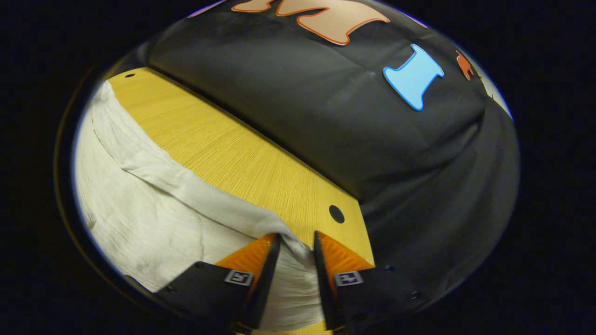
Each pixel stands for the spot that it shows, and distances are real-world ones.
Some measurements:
Between the spot at x=331, y=107 and the spot at x=340, y=170, the distance is 21.9 cm.
The z-distance from the camera to the spot at x=340, y=170 is 44.6 cm.
The vector from the spot at x=378, y=230 to the spot at x=367, y=115 has a length of 61.9 cm.
The spot at x=331, y=107 is at a depth of 32.0 cm.
Comparing how far the spot at x=367, y=115 and the spot at x=216, y=180 are from the camera, the nearer is the spot at x=216, y=180.
Measured from the camera, the spot at x=378, y=230 is 61.6 cm away.
